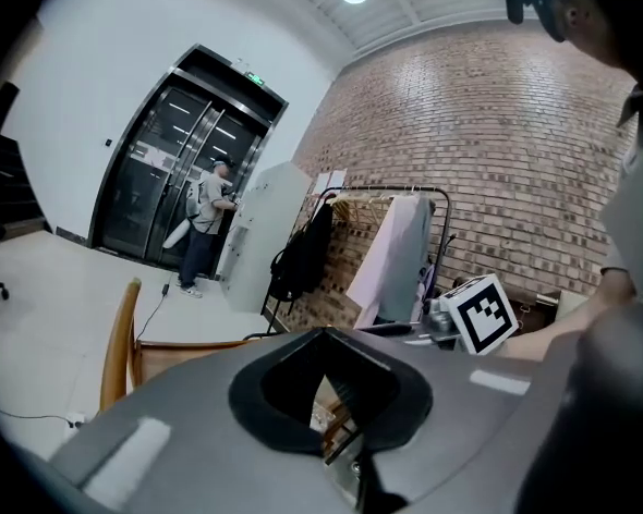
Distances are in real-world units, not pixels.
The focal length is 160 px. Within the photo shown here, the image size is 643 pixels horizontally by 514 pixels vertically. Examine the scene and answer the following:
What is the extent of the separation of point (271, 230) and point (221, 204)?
609 mm

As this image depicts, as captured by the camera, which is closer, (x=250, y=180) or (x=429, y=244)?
(x=429, y=244)

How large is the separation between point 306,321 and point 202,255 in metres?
1.340

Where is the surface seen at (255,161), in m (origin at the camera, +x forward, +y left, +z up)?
(2.229, 1.030, 1.471)

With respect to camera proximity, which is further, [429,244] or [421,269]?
[429,244]

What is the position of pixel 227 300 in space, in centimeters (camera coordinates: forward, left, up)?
(184.0, 115.4, -53.3)

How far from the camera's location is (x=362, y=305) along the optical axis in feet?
2.053

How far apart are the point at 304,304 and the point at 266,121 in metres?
2.771

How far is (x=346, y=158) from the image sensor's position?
1.619 meters

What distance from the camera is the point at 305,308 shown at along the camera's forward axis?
4.971 feet

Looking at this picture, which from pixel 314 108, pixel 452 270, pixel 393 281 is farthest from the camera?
pixel 314 108

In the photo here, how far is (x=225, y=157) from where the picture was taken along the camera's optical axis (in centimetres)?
156.3

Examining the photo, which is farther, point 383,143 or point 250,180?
point 250,180

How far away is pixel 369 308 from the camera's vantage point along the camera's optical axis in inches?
23.64

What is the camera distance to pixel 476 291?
0.387 feet

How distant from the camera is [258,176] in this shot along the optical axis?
7.280ft

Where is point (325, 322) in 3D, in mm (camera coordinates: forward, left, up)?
(1324, -30, -552)

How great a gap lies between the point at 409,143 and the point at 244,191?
221.2 centimetres

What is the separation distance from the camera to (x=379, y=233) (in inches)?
26.10

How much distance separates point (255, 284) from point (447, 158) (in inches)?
83.45

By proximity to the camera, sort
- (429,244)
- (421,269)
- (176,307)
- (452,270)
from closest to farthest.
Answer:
(421,269) → (452,270) → (429,244) → (176,307)

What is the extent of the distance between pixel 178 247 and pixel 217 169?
1.238 metres

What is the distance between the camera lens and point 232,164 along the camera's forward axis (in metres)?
1.634
